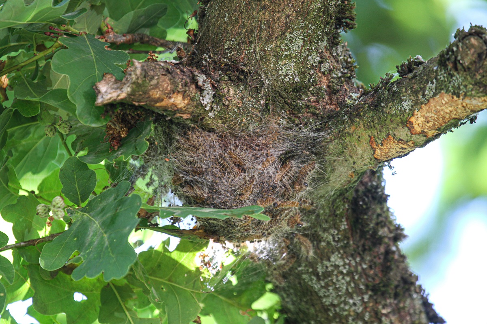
Is it the case that the caterpillar cluster at (242, 177) lies farther from the camera than the thin twig at (138, 39)? no
So how far away from us is point (358, 156) in this picture? Tell me briefly. Looks like 51.4 centimetres.
Taking 60 centimetres as the threshold, is the green leaf at (209, 212) beyond it from the camera? no
So how far is the green leaf at (209, 212) from the caterpillar cluster at (242, 177)? Answer in a sentence. My estimate is 8.3 centimetres.
Estimate the distance from the camera to point (120, 44). Tell me briefly. Maybe 60.0 centimetres.
Let me know whether point (307, 227) is farther from the camera than 140 centimetres. no
Please report the distance between the lens and point (306, 12). Answer in a sentence. That's 51.4 centimetres.
